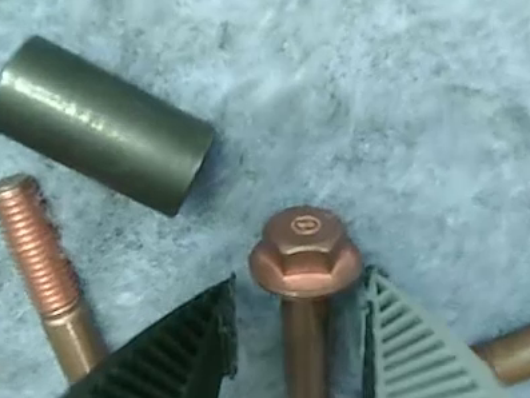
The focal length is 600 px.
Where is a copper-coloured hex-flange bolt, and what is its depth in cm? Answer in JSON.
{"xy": [48, 274], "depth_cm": 11.9}
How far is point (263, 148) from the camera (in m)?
0.112
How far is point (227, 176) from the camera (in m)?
0.115
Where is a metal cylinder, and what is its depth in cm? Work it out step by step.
Location: (60, 104)
Opposite edges: (0, 74), (197, 173)
Size in pixels = √((197 − 0)² + (173 − 74)²) = 220 px
Real size ≈ 3.4 cm
Depth = focal length × real size / size in pixels = 600 × 3.4 / 220 = 9.3 cm
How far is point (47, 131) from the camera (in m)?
0.097
